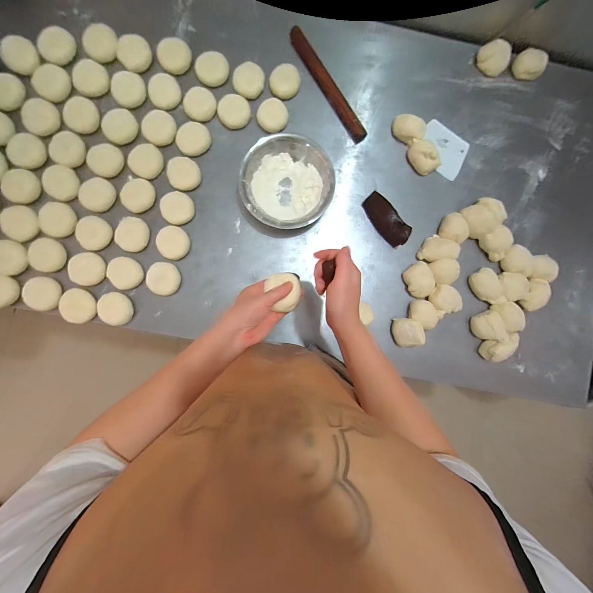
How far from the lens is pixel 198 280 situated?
22.96 inches

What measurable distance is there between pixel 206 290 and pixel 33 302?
336 millimetres

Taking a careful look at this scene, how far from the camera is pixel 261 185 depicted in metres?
0.597

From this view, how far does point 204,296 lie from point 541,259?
2.418ft

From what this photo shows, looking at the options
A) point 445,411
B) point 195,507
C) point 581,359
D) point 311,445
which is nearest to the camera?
point 195,507

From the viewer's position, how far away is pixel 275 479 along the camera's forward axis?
18.5 centimetres

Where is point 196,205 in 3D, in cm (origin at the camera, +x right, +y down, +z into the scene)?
(-21.5, -19.6, 58.6)

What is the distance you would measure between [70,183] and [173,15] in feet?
1.415

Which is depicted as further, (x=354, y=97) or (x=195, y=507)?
(x=354, y=97)

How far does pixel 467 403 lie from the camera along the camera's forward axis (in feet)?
4.874

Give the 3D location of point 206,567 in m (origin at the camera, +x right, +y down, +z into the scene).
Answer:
(-0.046, 0.140, 0.140)

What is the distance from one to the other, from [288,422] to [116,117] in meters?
0.702

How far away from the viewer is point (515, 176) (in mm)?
635

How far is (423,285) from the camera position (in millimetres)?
579

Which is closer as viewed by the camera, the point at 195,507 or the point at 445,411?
the point at 195,507

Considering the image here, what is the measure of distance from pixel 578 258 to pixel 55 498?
3.195ft

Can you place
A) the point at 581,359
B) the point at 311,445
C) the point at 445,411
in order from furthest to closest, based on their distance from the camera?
the point at 445,411 > the point at 581,359 > the point at 311,445

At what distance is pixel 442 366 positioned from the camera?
1.970 ft

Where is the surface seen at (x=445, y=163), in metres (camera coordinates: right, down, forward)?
(0.347, -0.310, 0.631)

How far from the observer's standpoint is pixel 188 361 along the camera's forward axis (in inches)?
14.15

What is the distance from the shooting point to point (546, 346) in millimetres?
609

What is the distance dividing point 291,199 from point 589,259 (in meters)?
0.692

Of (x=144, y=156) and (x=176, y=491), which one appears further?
(x=144, y=156)
